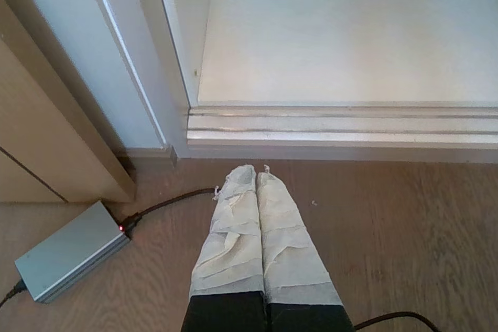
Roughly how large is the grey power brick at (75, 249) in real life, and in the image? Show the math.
Physical span ≈ 21.3 cm
Opposite edges: (25, 286), (115, 221)
Span in the image = √((115 − 25)² + (286 − 221)²) = 111 px
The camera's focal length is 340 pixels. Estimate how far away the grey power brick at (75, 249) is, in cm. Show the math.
Distance = focal length × physical span ÷ span in the image = 340 × 21.3 ÷ 111 = 65.2 cm
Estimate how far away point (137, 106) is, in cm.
63.3
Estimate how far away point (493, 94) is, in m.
0.754
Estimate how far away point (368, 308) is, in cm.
65.7
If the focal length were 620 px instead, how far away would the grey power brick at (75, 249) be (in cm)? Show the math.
Distance = focal length × physical span ÷ span in the image = 620 × 21.3 ÷ 111 = 119.0 cm
